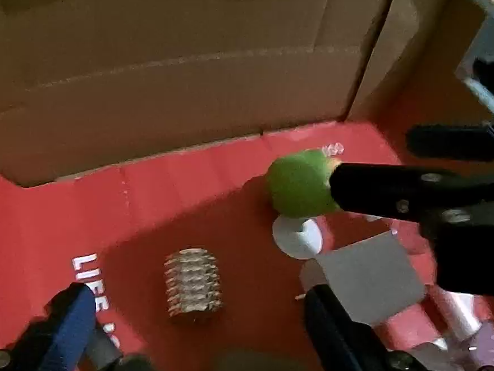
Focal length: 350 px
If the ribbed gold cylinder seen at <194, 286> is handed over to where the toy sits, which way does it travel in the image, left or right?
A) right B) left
A
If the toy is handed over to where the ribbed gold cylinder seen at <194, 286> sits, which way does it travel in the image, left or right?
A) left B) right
A
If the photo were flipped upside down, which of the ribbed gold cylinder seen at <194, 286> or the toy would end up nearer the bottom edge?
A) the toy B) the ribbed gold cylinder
A
